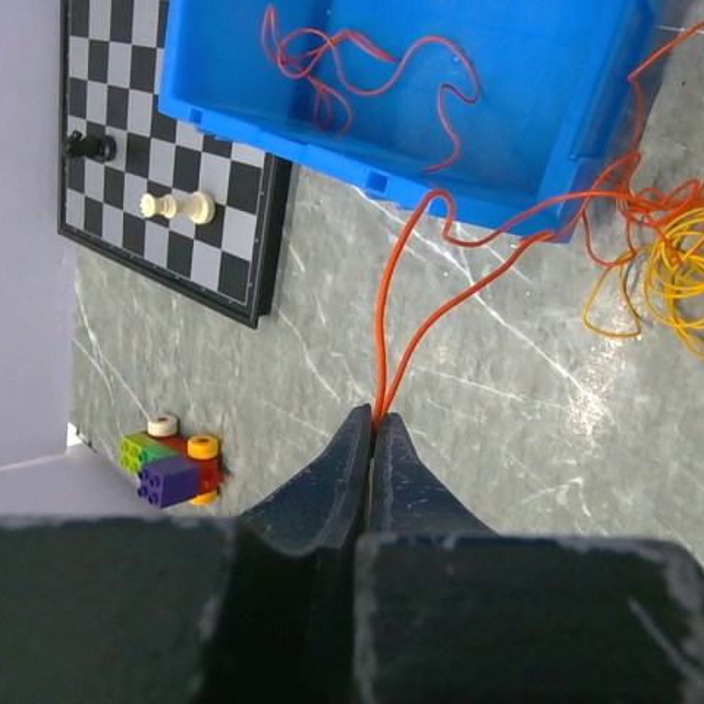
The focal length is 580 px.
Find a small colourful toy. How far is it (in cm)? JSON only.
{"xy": [178, 470], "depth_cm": 50.4}
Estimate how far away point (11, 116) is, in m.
0.544
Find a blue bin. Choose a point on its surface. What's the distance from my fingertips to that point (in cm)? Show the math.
Where the fingertips would meet: at (380, 424), depth ≈ 14.9 cm
Blue bin: at (553, 59), depth ≈ 31.3 cm
Forward = object depth - fingertip depth = 31.3 - 14.9 = 16.4 cm
Right of the fingertips ≈ 8.9 cm
Down from the fingertips ≈ -18.0 cm
Total distance = sqrt(forward^2 + right^2 + down^2) = sqrt(16.4^2 + 8.9^2 + (-18.0)^2) = 25.9 cm
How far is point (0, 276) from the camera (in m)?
0.594
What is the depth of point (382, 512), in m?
0.083
